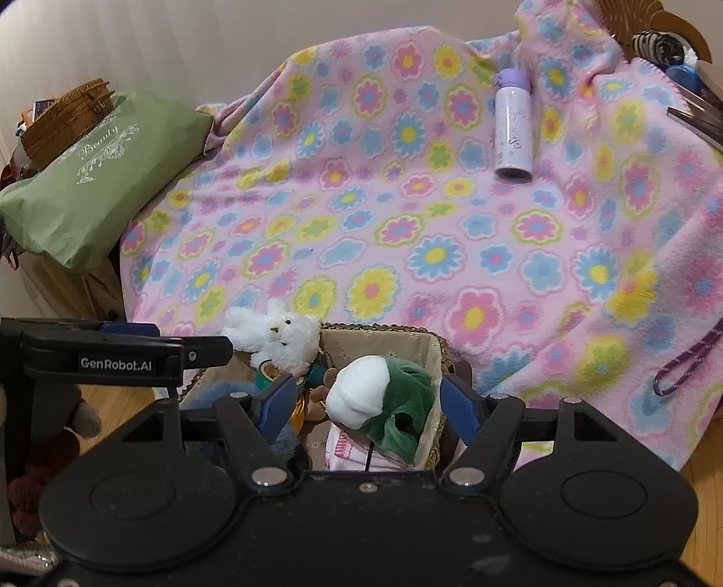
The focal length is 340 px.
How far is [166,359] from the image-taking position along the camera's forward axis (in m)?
0.129

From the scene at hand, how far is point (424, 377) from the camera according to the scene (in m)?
0.240

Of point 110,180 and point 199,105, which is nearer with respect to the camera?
point 110,180

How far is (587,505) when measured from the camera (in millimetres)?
42

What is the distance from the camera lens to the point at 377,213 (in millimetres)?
483

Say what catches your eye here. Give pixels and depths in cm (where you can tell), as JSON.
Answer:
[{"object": "green pillow", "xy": [95, 181], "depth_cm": 44.0}, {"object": "lilac bottle", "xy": [513, 129], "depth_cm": 43.4}, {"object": "wicker basket", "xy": [63, 120]}, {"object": "purple strap", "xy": [687, 357]}, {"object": "white plush bunny", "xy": [276, 337], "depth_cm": 30.9}, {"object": "woven basket", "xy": [384, 337], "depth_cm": 32.5}]

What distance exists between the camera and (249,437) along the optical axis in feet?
0.226

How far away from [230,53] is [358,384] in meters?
0.746

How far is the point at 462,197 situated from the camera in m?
0.474

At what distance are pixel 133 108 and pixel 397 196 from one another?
650mm

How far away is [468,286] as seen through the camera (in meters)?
0.335

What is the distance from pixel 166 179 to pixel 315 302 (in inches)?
19.03

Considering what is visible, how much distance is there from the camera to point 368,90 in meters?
0.512

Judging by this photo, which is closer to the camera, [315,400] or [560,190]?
[315,400]

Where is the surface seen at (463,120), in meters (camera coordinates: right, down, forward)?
(0.156, -0.299, 0.491)

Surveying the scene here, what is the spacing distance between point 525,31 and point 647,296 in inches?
17.90

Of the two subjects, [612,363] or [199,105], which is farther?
[199,105]

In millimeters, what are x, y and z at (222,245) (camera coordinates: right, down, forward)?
(-235, -86, 498)
